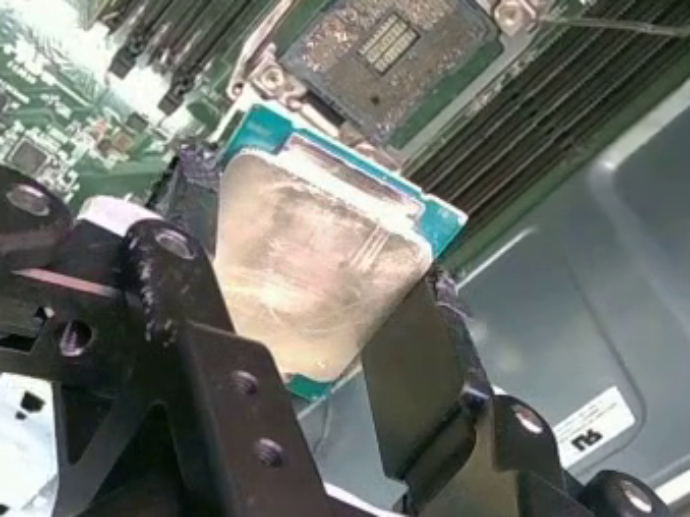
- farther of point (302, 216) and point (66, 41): Point (66, 41).
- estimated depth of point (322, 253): 147 millimetres.
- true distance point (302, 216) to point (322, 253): 8 millimetres.
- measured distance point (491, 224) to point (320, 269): 195 millimetres.
